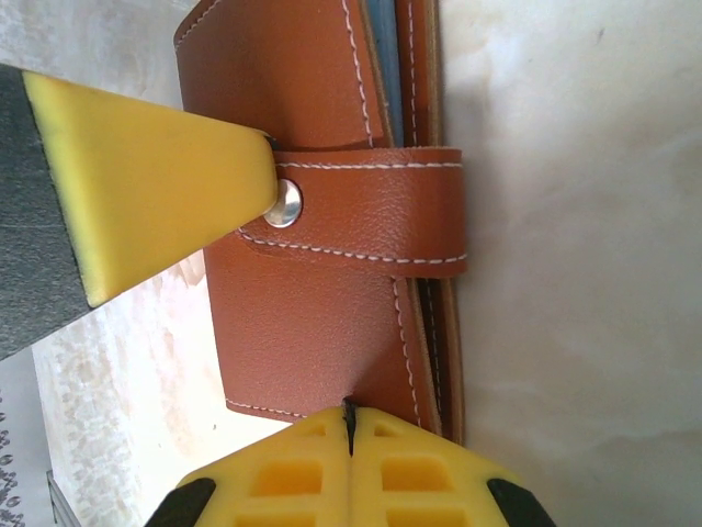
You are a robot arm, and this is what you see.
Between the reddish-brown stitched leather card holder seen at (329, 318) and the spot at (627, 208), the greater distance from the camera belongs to the reddish-brown stitched leather card holder seen at (329, 318).
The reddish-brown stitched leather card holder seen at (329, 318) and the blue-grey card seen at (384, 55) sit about 5.3 cm from each other.
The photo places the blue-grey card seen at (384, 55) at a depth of 7.8 cm.
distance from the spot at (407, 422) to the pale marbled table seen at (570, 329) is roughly 3.5 cm
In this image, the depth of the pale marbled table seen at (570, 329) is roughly 7.1 cm.
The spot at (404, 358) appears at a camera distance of 8.2 cm.
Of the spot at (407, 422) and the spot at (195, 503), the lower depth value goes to the spot at (195, 503).
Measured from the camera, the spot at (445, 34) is 7.9 cm away.
